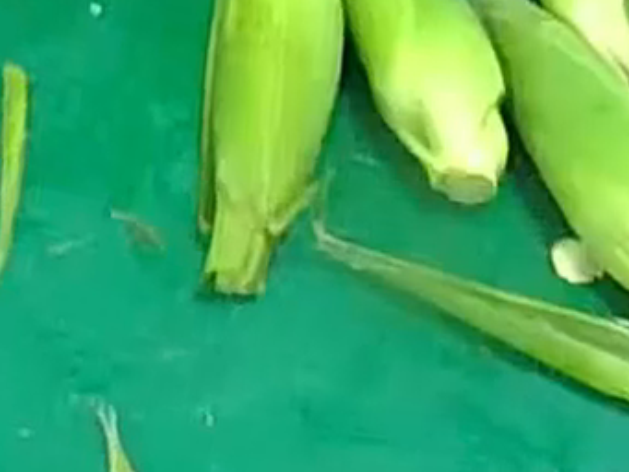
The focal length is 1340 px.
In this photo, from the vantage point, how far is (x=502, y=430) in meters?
0.612

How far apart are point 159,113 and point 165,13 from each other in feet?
0.281

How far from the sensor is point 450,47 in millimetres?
693

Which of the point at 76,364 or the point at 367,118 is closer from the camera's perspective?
the point at 76,364

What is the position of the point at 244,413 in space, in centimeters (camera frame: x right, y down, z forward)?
(-3.2, 8.1, 61.6)

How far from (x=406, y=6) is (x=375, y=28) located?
24mm

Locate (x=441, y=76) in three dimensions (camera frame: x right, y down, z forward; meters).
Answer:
(0.065, -0.082, 0.683)

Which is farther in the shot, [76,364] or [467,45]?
[467,45]

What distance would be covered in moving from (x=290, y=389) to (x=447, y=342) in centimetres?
8.0

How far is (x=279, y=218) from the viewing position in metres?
0.647

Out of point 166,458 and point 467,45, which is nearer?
point 166,458

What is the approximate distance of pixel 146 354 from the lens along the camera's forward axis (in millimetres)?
631

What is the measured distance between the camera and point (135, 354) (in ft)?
2.071

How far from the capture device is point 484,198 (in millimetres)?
673

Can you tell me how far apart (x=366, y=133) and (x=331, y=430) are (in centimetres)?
18.1

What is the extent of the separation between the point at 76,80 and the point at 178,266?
145mm

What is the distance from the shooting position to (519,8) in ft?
2.400

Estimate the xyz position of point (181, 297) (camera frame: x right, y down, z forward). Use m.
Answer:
(-0.064, 0.030, 0.654)

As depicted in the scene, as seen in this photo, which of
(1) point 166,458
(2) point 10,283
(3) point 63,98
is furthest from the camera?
(3) point 63,98

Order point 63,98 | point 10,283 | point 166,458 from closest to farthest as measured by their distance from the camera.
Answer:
point 166,458
point 10,283
point 63,98

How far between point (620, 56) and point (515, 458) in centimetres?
24.9

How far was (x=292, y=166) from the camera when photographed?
0.665 metres

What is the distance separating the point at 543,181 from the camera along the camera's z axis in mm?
683
